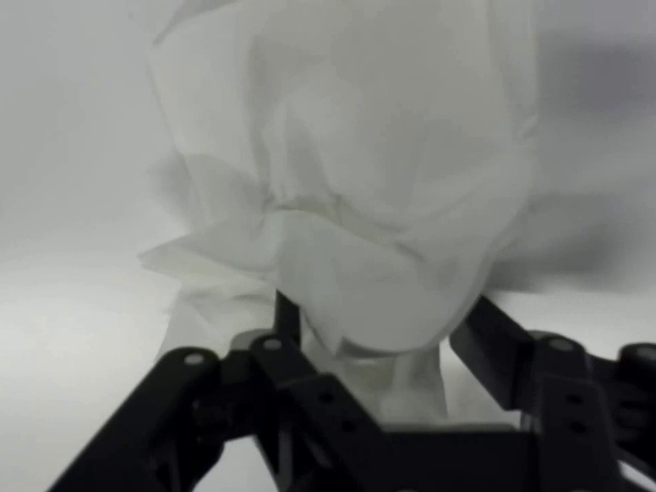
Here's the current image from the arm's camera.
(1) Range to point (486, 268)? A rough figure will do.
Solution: 16cm.
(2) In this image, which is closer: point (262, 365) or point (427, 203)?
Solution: Point (262, 365), it seems.
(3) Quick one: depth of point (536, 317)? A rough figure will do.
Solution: 17cm from the camera.
